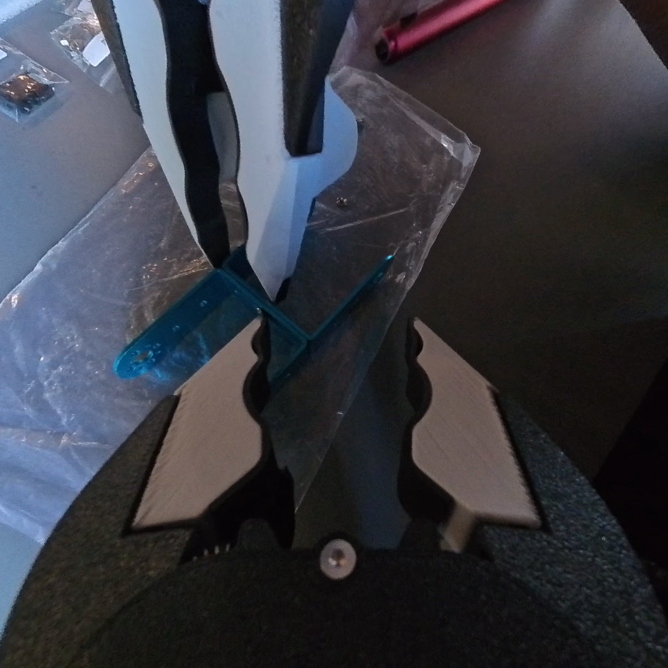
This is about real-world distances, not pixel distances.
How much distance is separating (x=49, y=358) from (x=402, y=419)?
173 mm

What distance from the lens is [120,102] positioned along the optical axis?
0.690 feet

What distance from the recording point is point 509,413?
0.082 m

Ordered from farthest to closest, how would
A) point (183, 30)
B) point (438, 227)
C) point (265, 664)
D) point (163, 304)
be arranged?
1. point (438, 227)
2. point (163, 304)
3. point (183, 30)
4. point (265, 664)

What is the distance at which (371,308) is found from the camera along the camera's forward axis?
17.6cm

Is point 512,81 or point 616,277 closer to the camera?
point 616,277

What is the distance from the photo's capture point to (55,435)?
0.485ft

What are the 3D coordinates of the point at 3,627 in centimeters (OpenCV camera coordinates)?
(-12.8, 11.5, 12.4)

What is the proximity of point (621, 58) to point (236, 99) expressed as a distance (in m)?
0.323

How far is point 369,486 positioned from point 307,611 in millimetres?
110

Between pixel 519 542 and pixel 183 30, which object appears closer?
pixel 519 542

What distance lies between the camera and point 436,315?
0.177 m

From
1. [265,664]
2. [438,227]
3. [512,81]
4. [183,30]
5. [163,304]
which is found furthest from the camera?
[512,81]

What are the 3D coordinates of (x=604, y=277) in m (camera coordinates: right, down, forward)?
(0.162, -0.033, 0.189)

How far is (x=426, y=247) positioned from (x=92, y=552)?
187 mm

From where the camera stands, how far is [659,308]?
18.4 centimetres

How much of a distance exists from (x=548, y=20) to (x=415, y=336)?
1.022 feet

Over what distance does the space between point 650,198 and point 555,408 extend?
0.537 ft

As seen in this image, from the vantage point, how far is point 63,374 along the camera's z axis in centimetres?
15.7

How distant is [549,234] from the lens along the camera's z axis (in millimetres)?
197

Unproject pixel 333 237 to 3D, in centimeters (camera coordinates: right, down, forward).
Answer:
(0.1, -5.5, 18.8)

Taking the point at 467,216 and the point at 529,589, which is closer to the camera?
the point at 529,589

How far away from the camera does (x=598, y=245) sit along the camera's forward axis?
0.196 metres
